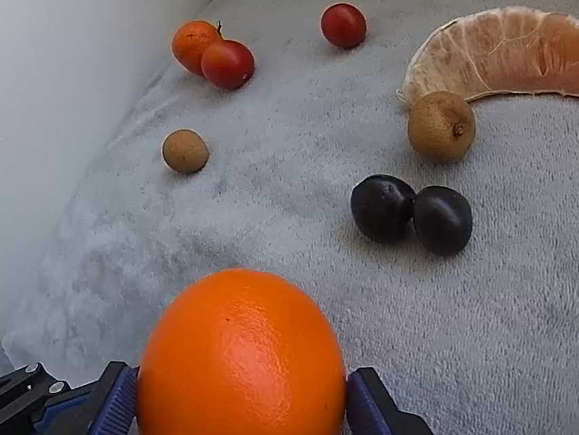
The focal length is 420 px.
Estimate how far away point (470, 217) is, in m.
0.123
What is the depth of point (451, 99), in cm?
13.1
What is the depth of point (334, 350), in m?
0.116
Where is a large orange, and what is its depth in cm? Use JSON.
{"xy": [241, 381], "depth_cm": 10.0}
